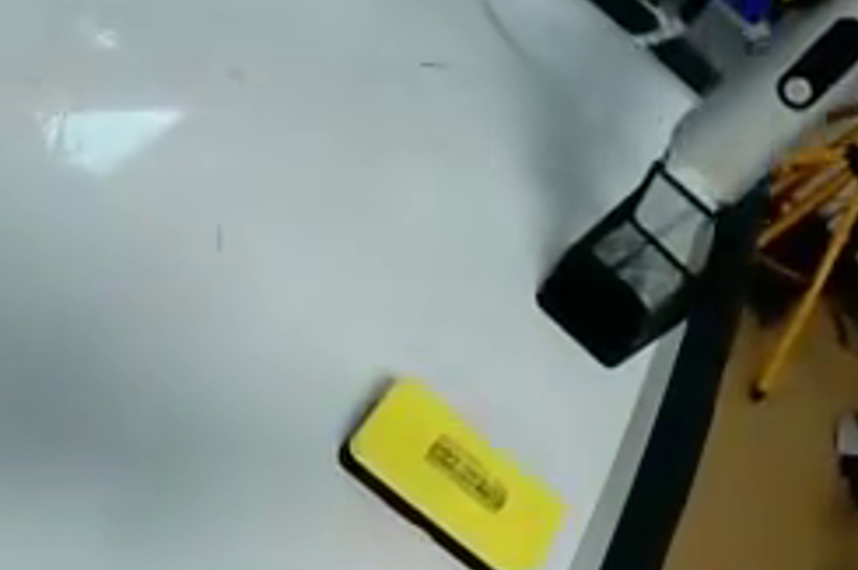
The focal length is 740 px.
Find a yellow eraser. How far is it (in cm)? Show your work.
Location: (414, 449)
Endpoints: (371, 413), (544, 556)
Apparent span = √((544 − 371)² + (556 − 413)²) = 224 px
True span ≈ 11.0 cm
Depth = focal length × true span ÷ apparent span = 740 × 11.0 ÷ 224 = 36.3 cm
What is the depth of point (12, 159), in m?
0.329
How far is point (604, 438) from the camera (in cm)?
44.4
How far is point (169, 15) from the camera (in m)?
0.427
